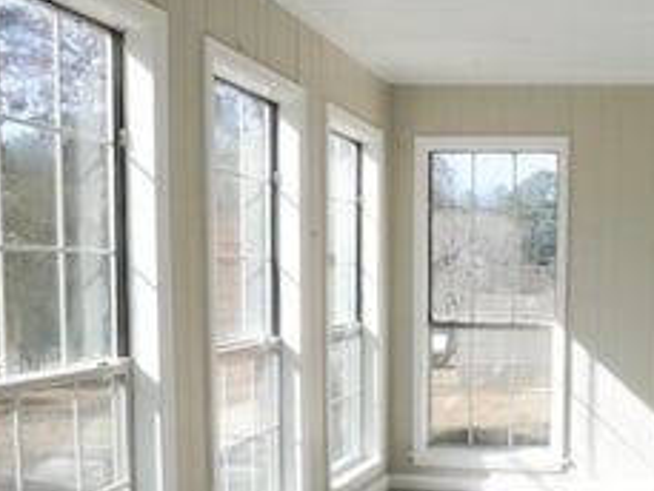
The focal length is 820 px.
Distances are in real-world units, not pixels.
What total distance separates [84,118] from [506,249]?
9.64 ft

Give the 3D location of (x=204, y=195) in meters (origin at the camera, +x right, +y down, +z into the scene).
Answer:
(-0.40, -0.16, 3.20)

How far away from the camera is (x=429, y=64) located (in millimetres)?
4872

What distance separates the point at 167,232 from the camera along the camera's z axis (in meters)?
2.93

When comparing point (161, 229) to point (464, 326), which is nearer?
point (161, 229)

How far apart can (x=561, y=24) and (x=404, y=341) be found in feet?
7.33

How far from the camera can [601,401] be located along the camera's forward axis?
476cm

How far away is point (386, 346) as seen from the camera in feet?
17.1

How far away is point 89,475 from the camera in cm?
273

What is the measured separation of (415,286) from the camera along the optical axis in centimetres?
523

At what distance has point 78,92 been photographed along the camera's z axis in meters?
2.78

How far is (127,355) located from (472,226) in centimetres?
280

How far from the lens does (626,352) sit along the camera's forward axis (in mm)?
4716

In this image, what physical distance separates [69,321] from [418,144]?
302cm

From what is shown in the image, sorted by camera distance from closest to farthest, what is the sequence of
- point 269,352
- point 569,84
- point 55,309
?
point 55,309 → point 269,352 → point 569,84

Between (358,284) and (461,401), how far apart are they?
997mm

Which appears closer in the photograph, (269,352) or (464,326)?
(269,352)

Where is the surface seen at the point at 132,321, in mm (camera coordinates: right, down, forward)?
(-586, 258, 2890)

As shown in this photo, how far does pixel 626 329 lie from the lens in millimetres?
4722

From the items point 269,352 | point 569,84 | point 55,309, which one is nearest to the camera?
point 55,309

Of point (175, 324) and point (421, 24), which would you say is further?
point (421, 24)

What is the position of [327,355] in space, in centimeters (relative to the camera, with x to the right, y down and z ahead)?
(2, 56, 422)

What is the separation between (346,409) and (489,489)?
1.06 meters
